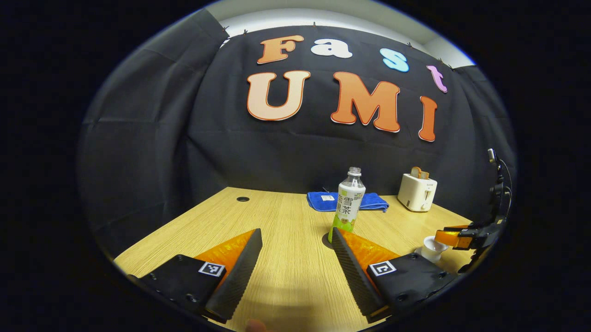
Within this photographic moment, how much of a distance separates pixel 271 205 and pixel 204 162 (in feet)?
1.460

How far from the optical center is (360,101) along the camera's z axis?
0.599 m

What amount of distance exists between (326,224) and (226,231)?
27.7 centimetres

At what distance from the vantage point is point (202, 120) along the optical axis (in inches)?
23.58

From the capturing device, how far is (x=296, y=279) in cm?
18.2

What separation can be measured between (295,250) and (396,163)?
706mm

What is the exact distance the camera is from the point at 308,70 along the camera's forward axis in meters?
0.568

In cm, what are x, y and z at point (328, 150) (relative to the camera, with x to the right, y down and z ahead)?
(14.2, -9.4, 64.7)

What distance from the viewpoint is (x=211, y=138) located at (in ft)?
2.018

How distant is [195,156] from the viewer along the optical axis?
2.107 ft

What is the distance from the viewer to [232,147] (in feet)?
2.058

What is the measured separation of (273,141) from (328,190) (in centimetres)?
36.2

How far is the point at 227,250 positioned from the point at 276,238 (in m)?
0.254

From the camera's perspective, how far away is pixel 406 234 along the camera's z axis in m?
0.287

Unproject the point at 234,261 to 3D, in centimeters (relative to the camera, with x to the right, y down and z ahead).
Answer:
(-4.2, 7.3, 7.6)

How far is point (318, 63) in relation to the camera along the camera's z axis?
55.2cm

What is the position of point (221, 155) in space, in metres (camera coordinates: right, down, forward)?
(-0.350, -0.072, 0.629)

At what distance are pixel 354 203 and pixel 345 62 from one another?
78.5cm
